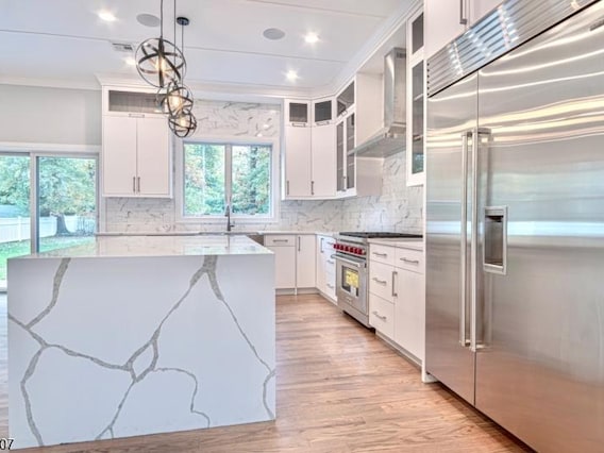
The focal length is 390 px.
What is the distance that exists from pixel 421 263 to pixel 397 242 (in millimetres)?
397

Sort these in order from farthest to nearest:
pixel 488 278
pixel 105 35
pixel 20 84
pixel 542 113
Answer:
pixel 20 84
pixel 105 35
pixel 488 278
pixel 542 113

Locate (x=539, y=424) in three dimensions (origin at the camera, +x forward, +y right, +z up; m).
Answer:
(1.68, 1.02, -0.86)

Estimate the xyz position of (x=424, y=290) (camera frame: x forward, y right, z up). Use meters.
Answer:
(2.59, 0.82, -0.43)

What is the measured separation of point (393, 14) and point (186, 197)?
3702mm

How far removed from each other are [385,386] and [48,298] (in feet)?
6.65

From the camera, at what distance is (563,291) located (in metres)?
1.54

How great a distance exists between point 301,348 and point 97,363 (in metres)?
1.74

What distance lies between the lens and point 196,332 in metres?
2.00

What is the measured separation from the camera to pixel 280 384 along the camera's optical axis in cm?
256

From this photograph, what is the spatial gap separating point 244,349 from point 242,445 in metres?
0.45

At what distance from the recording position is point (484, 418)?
7.06 ft

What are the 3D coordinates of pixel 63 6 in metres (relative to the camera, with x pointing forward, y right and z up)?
(3.37, -2.10, 1.93)

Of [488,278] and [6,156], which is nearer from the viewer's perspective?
[488,278]

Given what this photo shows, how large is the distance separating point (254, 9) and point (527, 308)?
3.20 meters

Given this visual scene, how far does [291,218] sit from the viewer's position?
19.8 feet

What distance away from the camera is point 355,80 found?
4.56m

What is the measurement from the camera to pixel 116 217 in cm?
542

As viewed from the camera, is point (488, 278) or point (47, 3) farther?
point (47, 3)

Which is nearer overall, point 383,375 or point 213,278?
point 213,278

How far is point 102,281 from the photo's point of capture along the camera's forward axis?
188 cm

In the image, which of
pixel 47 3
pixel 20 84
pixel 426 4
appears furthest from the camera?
pixel 20 84

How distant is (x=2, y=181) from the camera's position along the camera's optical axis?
5309 mm
